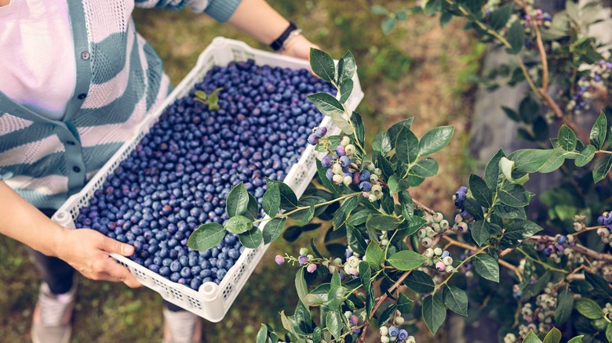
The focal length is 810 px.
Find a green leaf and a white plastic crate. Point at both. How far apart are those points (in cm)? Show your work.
Green leaf: at (537, 160), depth ≈ 98.2 cm
White plastic crate: at (250, 258), depth ≈ 125.9 cm
Offset across the image ≈ 39.4 cm
Depth offset = 125.9 − 98.2 = 27.7 cm
Distance = √(offset across the image² + depth offset²) = √(39.4² + 27.7²) = 48.2 cm
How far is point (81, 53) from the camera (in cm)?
118.9
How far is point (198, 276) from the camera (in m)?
1.22
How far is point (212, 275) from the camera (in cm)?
121.5
